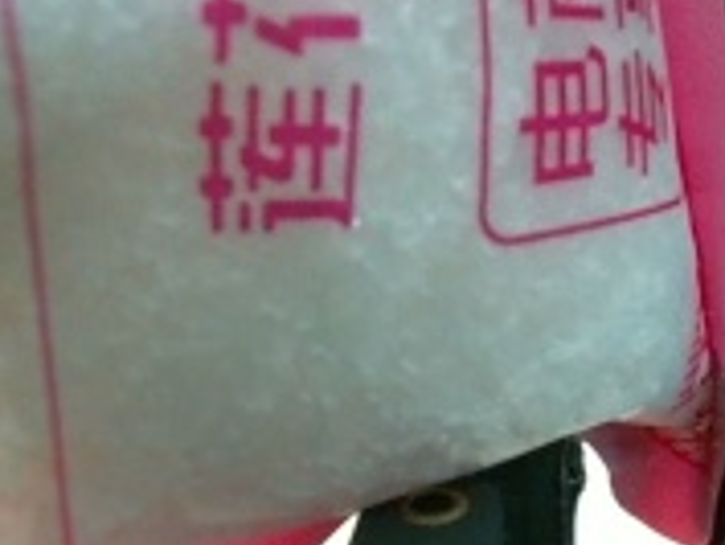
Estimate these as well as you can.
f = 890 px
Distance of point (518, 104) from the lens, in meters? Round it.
About 0.07 m.
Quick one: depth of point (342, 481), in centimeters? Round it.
About 7 cm.
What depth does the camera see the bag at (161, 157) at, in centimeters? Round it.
About 6 cm.
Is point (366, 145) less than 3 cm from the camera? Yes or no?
No.
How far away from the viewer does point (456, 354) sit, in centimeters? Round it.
About 7 cm.
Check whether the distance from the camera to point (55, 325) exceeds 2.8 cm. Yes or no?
Yes.
